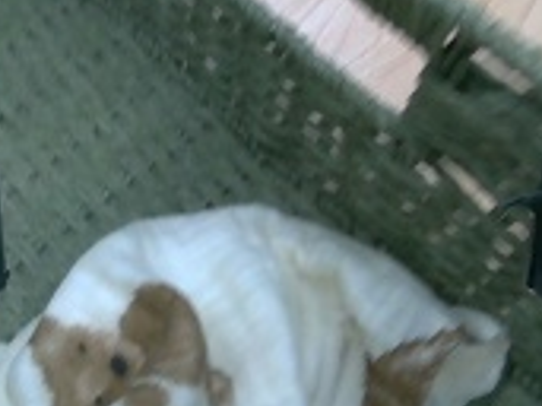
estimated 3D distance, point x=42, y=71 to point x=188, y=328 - 12.2 centimeters
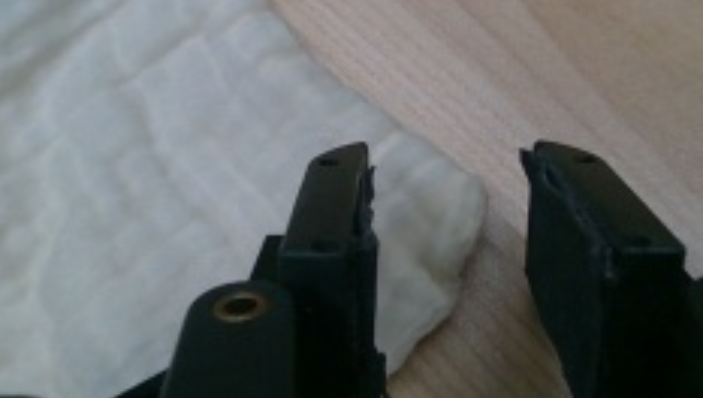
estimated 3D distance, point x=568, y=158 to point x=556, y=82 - 4.5 centimeters
